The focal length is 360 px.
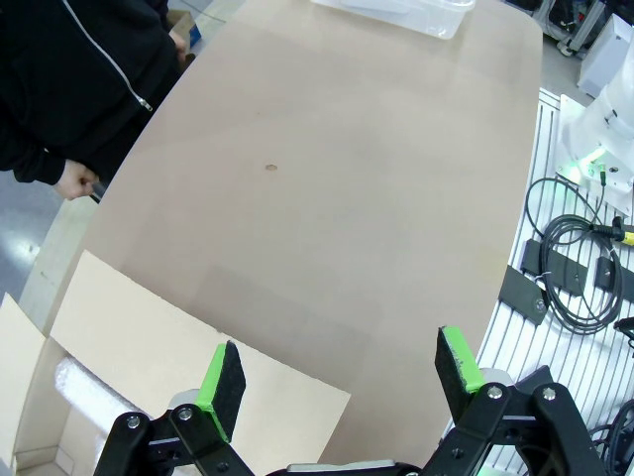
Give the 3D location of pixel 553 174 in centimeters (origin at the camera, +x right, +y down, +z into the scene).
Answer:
(49.9, -14.3, 63.1)

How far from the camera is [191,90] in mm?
551

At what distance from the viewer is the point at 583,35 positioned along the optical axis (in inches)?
55.38

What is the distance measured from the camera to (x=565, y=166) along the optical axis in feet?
2.050

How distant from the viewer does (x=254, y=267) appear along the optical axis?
0.462m

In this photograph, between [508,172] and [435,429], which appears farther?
[508,172]

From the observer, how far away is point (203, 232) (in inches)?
18.85

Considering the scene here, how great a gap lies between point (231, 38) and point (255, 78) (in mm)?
128

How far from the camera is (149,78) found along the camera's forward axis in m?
0.584

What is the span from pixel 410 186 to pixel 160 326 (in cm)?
36.2

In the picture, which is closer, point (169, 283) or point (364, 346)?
point (364, 346)

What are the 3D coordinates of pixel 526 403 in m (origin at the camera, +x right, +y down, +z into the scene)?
(0.063, 0.048, 0.087)

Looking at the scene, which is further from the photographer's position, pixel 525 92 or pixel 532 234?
pixel 532 234

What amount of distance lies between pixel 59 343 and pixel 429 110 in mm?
607

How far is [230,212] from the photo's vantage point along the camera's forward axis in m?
0.484

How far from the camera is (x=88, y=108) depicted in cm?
50.4

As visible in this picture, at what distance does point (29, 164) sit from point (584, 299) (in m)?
1.058
